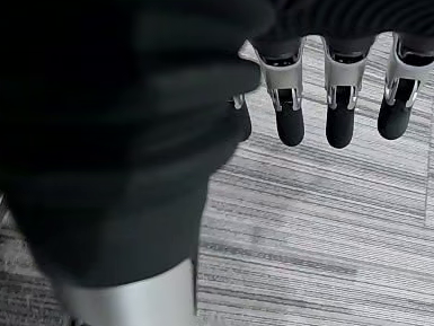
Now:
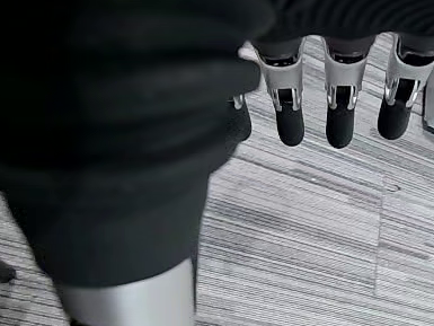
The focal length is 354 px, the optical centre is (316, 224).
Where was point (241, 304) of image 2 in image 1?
[292, 235]
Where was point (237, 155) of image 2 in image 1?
hidden
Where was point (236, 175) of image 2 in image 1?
hidden
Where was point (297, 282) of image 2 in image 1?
[345, 214]
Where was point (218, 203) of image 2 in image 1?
[263, 138]
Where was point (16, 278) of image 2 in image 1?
hidden
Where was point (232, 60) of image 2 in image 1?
on the gripper
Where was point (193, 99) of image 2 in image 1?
on the gripper
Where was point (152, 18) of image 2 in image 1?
on the gripper
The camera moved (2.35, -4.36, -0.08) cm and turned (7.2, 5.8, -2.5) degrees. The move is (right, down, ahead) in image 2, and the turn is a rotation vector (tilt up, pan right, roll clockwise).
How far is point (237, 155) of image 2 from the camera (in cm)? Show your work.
Same point in image 1: hidden, so can't triangulate
Depth ≈ 71.7 cm
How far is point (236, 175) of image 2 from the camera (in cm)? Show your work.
Same point in image 1: hidden, so can't triangulate
Depth ≈ 70.1 cm
